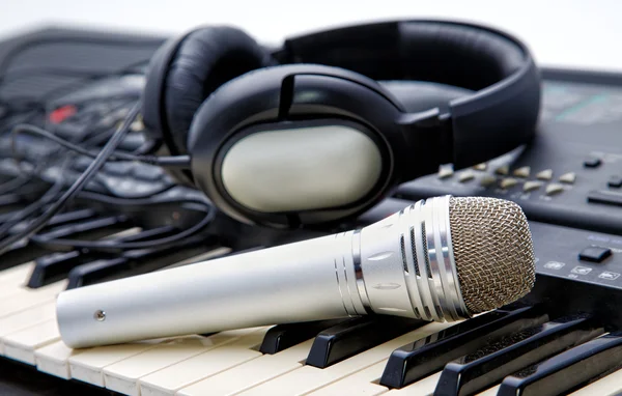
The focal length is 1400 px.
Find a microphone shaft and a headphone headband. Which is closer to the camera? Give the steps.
Microphone shaft: pixel (217, 295), depth ~ 54.1 cm
Headphone headband: pixel (445, 65), depth ~ 73.0 cm
Compare the depths: 54.1 < 73.0
Answer: microphone shaft
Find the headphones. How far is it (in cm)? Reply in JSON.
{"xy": [334, 113], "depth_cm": 58.2}
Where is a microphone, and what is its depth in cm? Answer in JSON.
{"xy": [322, 279], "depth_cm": 52.4}
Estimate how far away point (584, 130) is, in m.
0.697
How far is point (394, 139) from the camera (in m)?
0.589
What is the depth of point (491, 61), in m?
0.691
